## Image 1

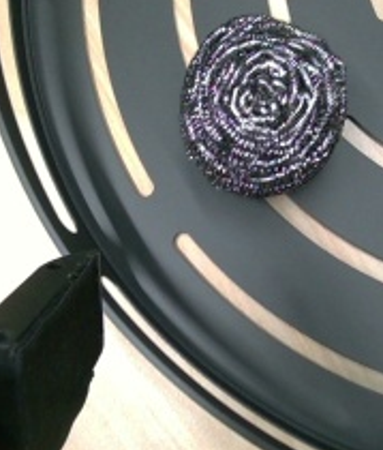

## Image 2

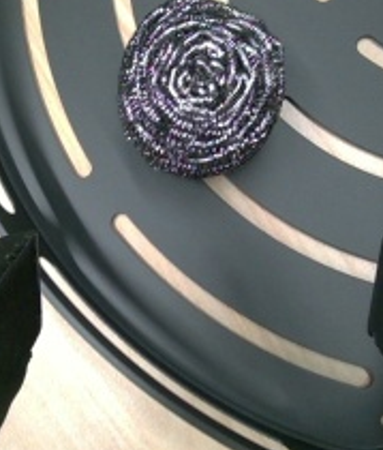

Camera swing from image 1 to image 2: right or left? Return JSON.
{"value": "right"}

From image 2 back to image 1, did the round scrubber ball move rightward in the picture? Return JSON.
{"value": "yes"}

